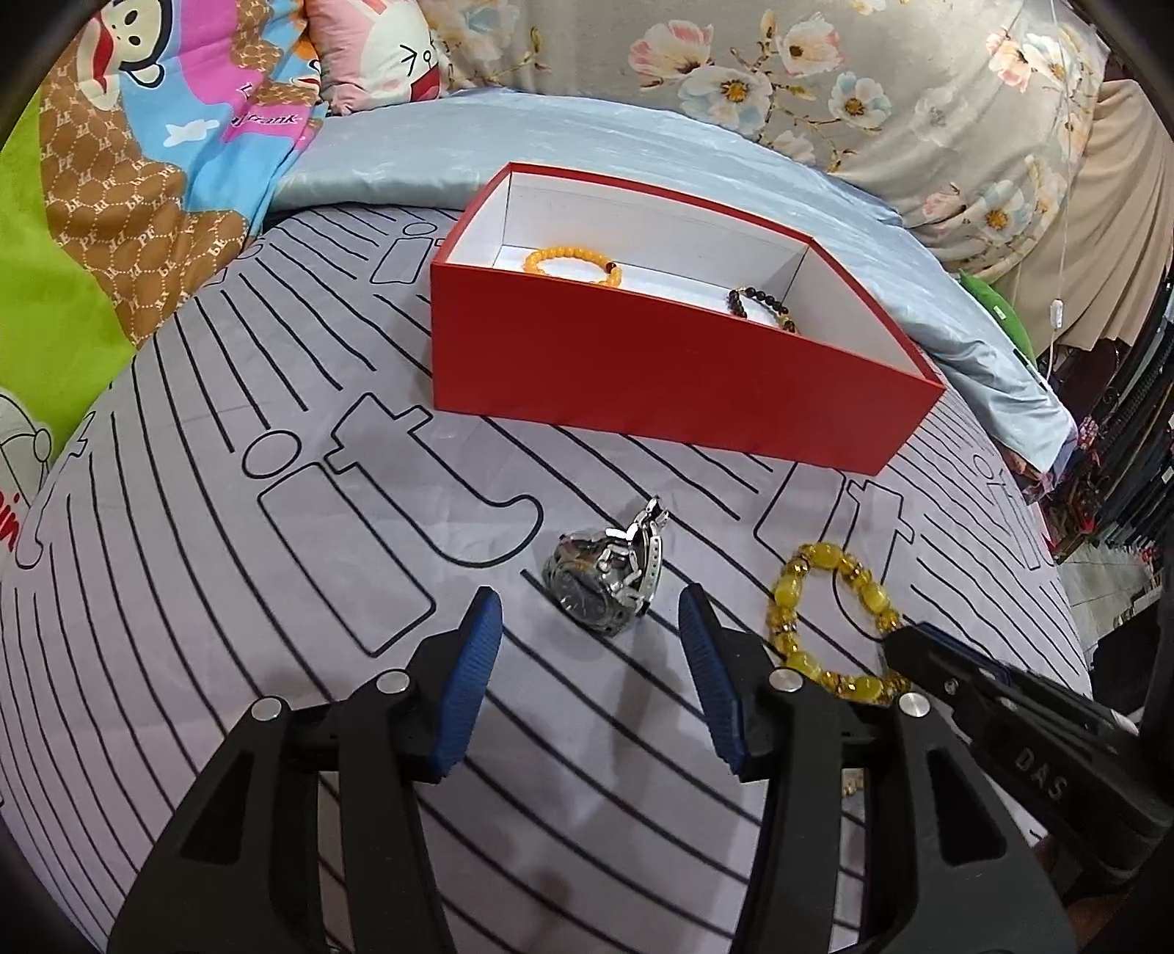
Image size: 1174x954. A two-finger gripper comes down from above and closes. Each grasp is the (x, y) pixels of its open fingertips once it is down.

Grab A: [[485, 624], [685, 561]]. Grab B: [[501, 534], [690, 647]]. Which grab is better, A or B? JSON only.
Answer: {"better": "B", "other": "slips"}

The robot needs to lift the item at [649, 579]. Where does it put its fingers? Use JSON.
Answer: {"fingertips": [[571, 504], [682, 622]]}

